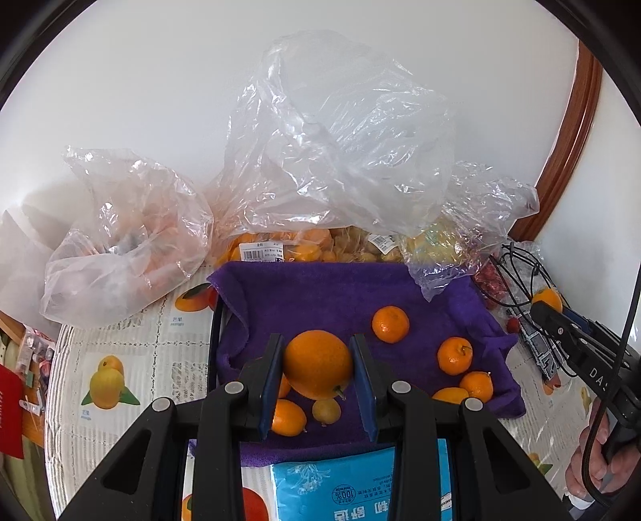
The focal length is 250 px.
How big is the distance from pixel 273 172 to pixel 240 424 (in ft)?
0.41

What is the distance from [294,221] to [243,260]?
164mm

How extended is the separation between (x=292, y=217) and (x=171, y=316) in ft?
0.68

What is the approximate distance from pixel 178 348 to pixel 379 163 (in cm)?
26.9

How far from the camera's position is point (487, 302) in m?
0.32

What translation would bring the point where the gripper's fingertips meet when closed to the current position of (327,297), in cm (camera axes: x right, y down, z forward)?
(1.3, -1.1, 16.7)

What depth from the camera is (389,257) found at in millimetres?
316

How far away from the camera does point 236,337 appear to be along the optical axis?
236 mm

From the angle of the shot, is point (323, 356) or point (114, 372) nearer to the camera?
point (323, 356)

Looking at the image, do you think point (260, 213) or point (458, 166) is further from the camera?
point (458, 166)

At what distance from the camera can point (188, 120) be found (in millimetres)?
241

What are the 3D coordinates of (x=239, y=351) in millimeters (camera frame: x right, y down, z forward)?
(-77, 73, 229)

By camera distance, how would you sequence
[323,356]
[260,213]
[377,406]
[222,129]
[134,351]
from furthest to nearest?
[222,129]
[134,351]
[260,213]
[323,356]
[377,406]

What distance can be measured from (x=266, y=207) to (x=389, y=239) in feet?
0.78

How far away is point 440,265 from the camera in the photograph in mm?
241

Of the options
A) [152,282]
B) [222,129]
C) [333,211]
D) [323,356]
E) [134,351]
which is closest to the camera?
[323,356]

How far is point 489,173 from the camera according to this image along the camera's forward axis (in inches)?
6.06

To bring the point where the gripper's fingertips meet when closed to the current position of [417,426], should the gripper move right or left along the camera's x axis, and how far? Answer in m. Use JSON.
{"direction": "right", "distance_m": 0.029}

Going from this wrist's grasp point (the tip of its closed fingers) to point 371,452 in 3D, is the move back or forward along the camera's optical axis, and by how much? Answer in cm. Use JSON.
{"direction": "forward", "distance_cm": 1.9}

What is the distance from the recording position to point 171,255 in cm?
16.6

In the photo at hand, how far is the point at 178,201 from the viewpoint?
0.15 m

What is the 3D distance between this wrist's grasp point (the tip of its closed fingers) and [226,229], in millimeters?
105

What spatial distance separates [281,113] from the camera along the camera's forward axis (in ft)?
0.34

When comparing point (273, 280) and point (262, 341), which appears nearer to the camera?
point (262, 341)

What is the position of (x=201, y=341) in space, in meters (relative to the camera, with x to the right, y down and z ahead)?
(-0.123, 0.068, 0.239)

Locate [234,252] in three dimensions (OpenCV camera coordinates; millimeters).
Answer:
(-100, -31, 286)

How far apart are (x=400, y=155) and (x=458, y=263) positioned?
4.96 inches
